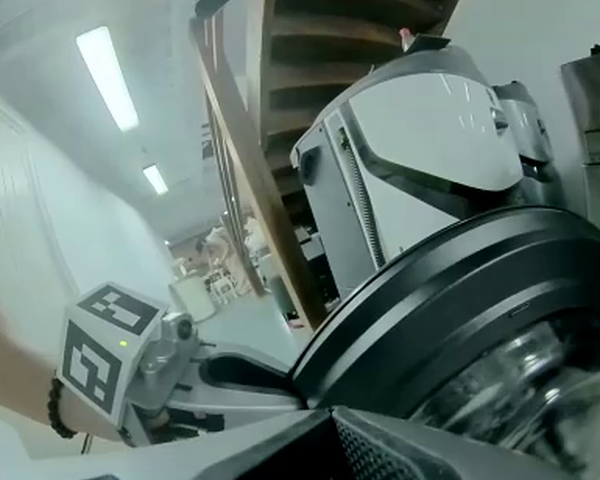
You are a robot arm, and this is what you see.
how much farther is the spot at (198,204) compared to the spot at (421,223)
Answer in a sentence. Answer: The front-to-back separation from the spot at (421,223) back to the spot at (198,204) is 3.57 m.
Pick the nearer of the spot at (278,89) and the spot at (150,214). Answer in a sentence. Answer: In the comparison between the spot at (278,89) and the spot at (150,214), the closer to the camera is the spot at (278,89).
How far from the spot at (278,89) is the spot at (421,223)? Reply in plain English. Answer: Straight-line distance, the spot at (421,223) to the spot at (278,89): 1.08 m.
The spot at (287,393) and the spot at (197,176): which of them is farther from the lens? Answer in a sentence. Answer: Of the spot at (287,393) and the spot at (197,176), the camera is farther from the spot at (197,176).
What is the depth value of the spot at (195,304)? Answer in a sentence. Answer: In camera coordinates, the spot at (195,304) has a depth of 3.39 m.
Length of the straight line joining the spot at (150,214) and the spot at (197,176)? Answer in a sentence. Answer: The distance from the spot at (150,214) to the spot at (197,176) is 1.00 m.
